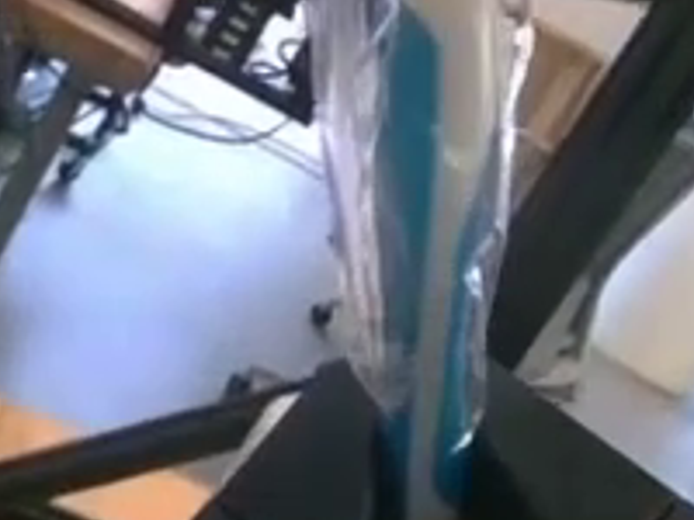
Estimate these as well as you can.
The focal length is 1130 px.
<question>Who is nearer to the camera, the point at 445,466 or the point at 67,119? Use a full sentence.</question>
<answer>In the comparison between the point at 445,466 and the point at 67,119, the closer to the camera is the point at 445,466.</answer>
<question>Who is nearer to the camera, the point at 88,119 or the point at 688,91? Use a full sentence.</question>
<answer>In the comparison between the point at 88,119 and the point at 688,91, the closer to the camera is the point at 688,91.</answer>
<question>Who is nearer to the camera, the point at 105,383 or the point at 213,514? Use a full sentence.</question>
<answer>In the comparison between the point at 105,383 and the point at 213,514, the closer to the camera is the point at 213,514.</answer>
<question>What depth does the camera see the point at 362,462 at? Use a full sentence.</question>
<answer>In camera coordinates, the point at 362,462 has a depth of 8.4 centimetres.</answer>
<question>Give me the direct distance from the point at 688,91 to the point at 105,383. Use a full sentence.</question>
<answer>In the real scene, the point at 688,91 and the point at 105,383 are separated by 211.1 centimetres, point to point.</answer>
